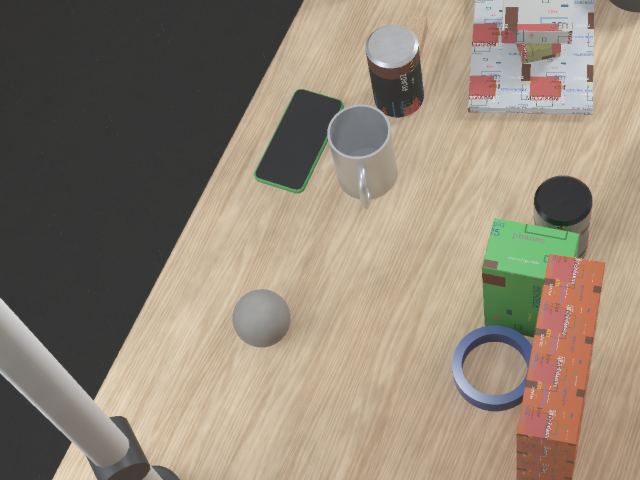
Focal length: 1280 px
How far away does the box at column 519, row 271 sit from the point where this was shot (cm)? Just the number. Answer: 137
what depth is the mug at column 359, row 140 at
(Unit: cm) Just the number. Answer: 164
Say the depth of the surface at column 165, row 76. (Unit: cm) Just the number. Answer: 264
Along the viewing direction, how far away is the ball at column 261, row 318 (cm)? Just the number. Answer: 150
I need to know which of the surface at column 83, row 380 and the surface at column 123, row 454 is farther from the camera. Answer: surface at column 83, row 380
Can you tell how far the surface at column 586, row 418 is from the camera (cm)? Just the number. Answer: 146
Can you tell how far the surface at column 522, row 311 is from the camera (cm)? Just the number. Answer: 146
